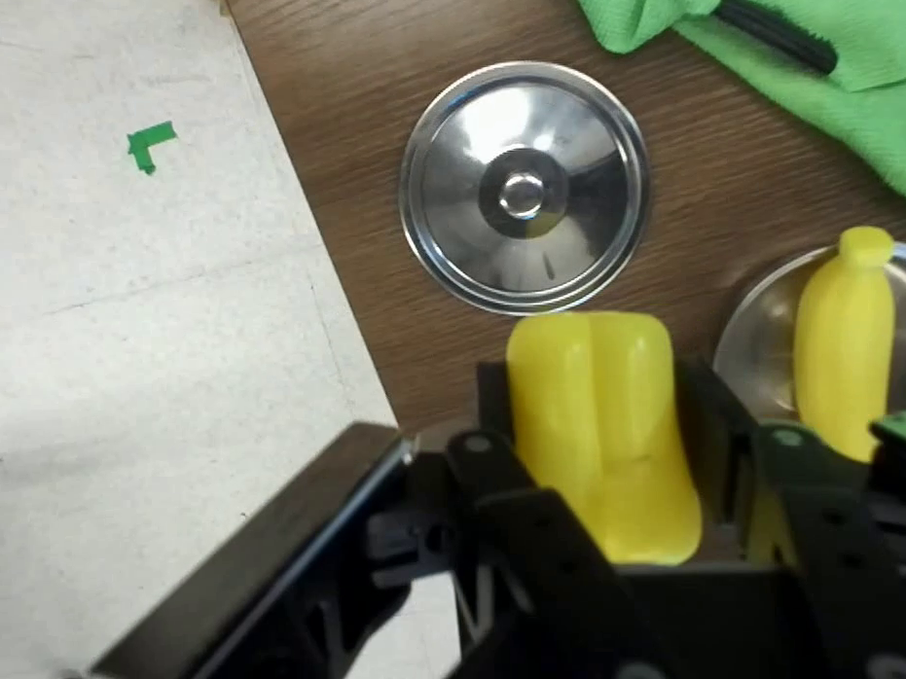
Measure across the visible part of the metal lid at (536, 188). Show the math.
Real span ≈ 9.5 cm
Edges: (400, 188), (647, 188)
Span in pixels = 647 - 400 = 247 px
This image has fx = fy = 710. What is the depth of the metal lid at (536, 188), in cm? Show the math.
Depth = focal length * real span / span in pixels = 710 * 9.5 / 247 = 27.3 cm
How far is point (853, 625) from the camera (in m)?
0.075
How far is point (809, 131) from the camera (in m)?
0.261
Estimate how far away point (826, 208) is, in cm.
26.8
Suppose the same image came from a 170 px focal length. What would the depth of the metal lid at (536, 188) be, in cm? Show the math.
Depth = focal length * real span / span in pixels = 170 * 9.5 / 247 = 6.5 cm
